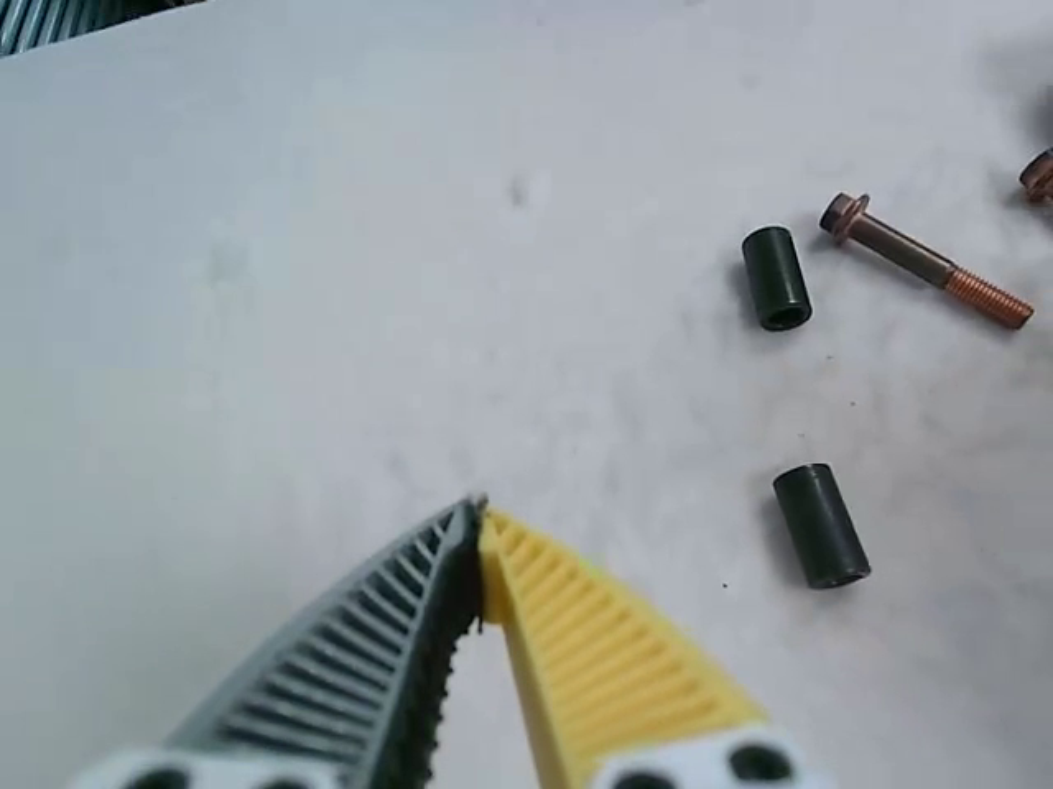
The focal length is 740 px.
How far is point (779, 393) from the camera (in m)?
0.258
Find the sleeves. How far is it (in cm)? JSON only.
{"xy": [777, 278], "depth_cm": 26.3}
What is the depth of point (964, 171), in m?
0.290
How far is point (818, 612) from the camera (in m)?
0.220
